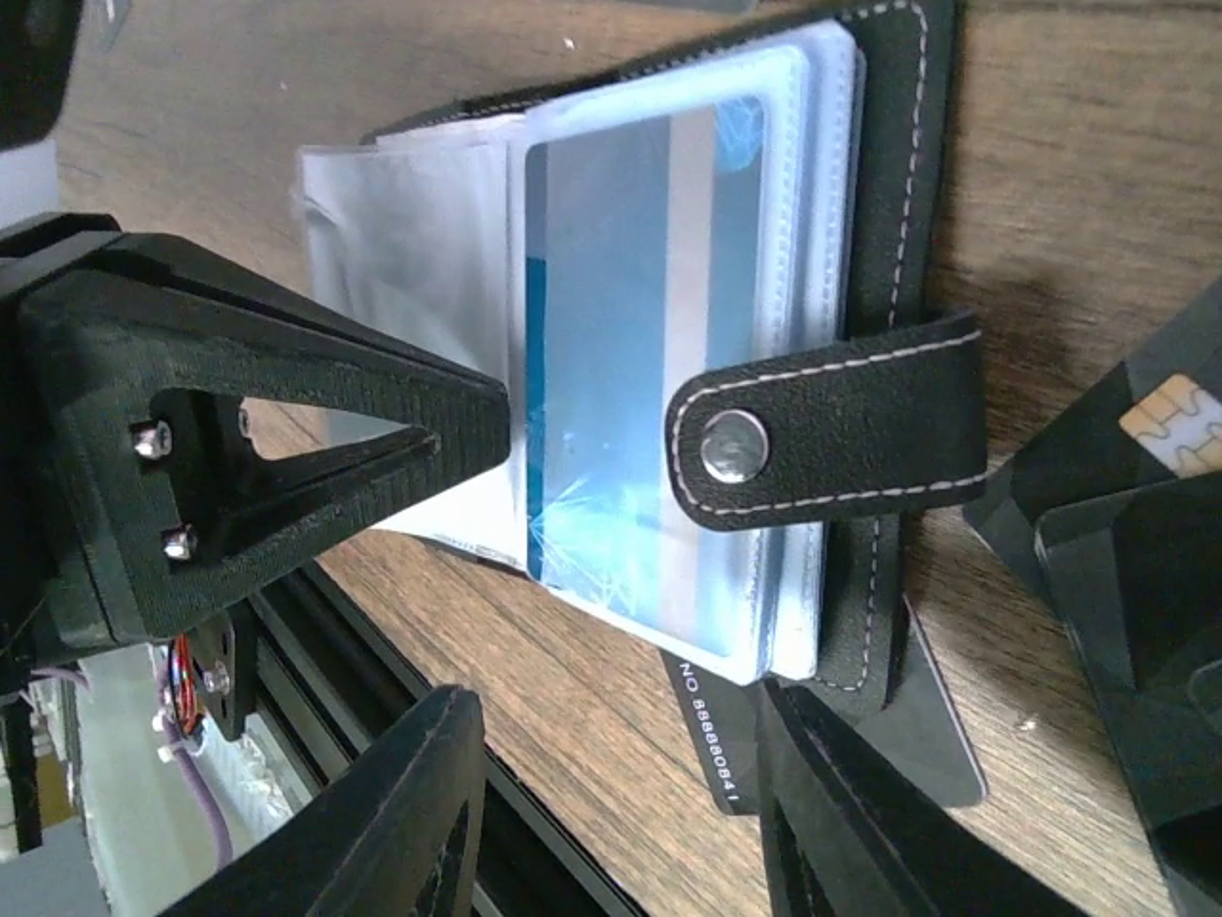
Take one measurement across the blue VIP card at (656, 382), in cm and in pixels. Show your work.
Physical size: about 8.6 cm
Edges: (656, 117), (656, 633)
Size in the image = 633 - 117 = 516 px
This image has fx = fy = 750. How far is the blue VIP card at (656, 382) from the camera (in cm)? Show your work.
Depth = focal length * physical size / size in the image = 750 * 8.6 / 516 = 12.5 cm
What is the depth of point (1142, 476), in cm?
8.8
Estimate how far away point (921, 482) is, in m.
0.089
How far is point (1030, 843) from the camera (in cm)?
10.3
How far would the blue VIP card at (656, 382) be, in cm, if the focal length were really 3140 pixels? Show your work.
Depth = focal length * physical size / size in the image = 3140 * 8.6 / 516 = 52.3 cm
